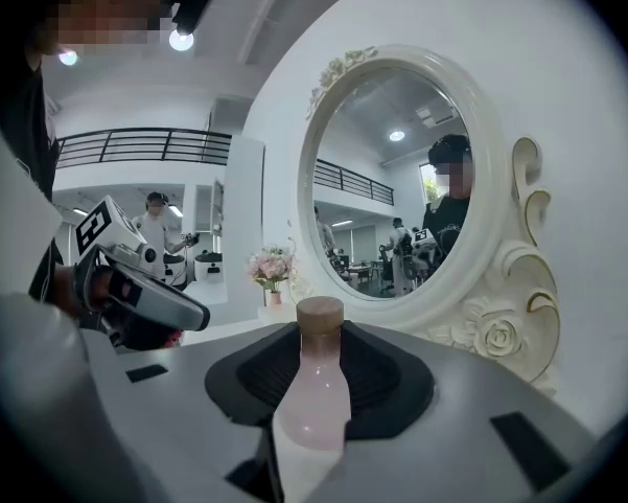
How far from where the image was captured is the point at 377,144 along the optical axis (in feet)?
0.97

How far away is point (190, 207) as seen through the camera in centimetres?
236.7

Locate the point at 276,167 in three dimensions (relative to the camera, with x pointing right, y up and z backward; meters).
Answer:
(-0.216, 0.473, -0.820)

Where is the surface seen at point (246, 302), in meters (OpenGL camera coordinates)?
(-0.453, -0.343, -0.990)

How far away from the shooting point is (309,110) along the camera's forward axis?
408 millimetres

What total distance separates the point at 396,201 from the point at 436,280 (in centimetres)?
16.6

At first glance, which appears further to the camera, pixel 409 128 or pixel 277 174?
pixel 277 174

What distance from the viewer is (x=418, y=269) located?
23.0 cm

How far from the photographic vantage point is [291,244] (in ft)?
1.83

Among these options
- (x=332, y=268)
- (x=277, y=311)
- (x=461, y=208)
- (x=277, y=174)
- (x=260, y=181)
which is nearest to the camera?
(x=461, y=208)

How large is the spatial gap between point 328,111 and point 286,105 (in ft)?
1.83

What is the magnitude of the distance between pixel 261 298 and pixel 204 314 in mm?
985

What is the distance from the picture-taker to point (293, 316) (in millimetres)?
505

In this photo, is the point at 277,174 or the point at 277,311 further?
the point at 277,174

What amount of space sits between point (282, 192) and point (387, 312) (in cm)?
67.8

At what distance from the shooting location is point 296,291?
53.0 centimetres

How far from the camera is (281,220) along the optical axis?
2.417 ft

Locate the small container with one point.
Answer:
[312,395]
